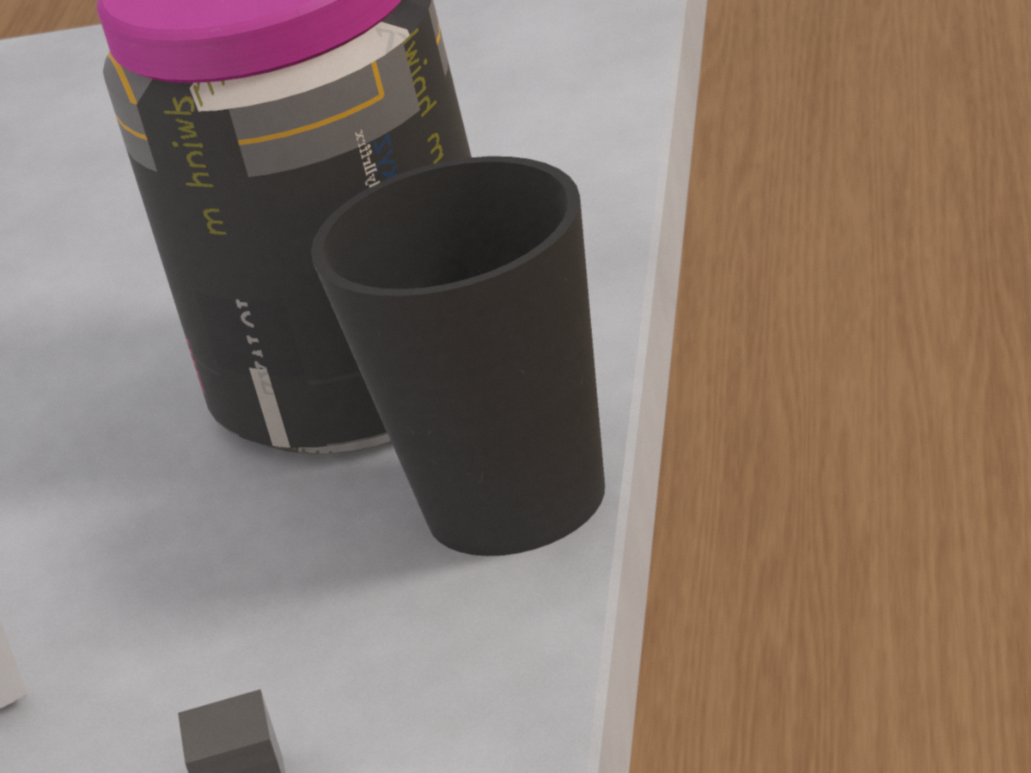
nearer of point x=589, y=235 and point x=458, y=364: Point x=458, y=364
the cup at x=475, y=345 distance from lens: 68 centimeters
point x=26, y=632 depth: 74 centimeters
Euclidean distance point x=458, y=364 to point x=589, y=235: 18 centimeters
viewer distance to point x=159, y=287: 88 centimeters
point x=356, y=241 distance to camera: 72 centimeters
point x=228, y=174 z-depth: 73 centimeters
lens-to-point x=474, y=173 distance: 72 centimeters
